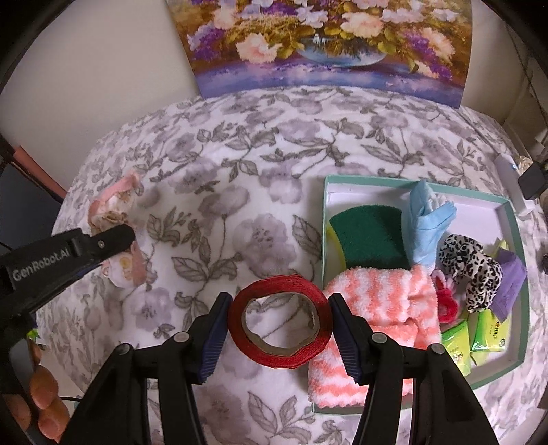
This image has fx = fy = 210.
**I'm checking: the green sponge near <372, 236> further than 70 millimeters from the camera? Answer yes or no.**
yes

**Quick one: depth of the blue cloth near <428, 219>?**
12.9 centimeters

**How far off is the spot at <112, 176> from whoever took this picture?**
34.5 centimeters

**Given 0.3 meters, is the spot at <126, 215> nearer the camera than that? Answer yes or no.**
yes

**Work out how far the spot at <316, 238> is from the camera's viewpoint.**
21.6 centimeters

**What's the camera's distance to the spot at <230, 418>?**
15.8 centimeters

